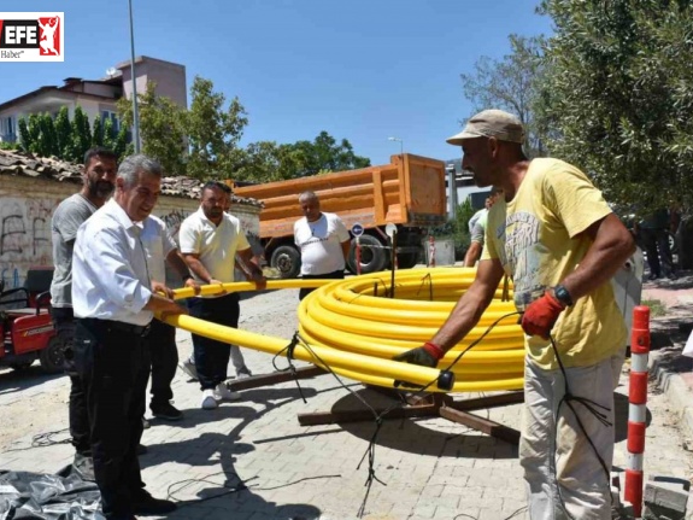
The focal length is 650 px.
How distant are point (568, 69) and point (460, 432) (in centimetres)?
350

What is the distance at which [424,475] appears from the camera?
13.4 feet

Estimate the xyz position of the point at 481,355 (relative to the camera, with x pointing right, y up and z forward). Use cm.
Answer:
(78, -55, 375)

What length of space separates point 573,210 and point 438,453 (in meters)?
2.52

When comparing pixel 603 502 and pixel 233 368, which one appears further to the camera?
pixel 233 368

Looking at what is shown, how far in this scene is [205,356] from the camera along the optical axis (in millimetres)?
5601

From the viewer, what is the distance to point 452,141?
9.16 ft

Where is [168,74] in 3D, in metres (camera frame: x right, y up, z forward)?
(-12.91, 13.42, 46.23)

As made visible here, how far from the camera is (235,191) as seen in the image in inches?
773

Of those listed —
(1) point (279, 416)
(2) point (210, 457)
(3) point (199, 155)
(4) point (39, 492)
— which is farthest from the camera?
(3) point (199, 155)

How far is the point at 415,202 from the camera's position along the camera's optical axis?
17669 millimetres

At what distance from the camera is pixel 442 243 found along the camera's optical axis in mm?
18969

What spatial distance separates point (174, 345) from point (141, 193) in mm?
2204

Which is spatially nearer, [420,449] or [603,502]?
[603,502]

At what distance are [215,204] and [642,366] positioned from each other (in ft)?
12.0

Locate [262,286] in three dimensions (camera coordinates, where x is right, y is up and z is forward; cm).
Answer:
(-76, -24, 579)

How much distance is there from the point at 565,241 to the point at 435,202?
16677 millimetres

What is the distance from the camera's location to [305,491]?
3.86 meters

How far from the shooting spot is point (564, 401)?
2.65m

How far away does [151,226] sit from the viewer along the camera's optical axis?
176 inches

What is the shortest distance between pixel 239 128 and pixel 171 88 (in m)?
23.4

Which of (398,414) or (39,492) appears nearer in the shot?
(39,492)

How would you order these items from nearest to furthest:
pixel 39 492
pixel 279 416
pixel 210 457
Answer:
pixel 39 492 → pixel 210 457 → pixel 279 416
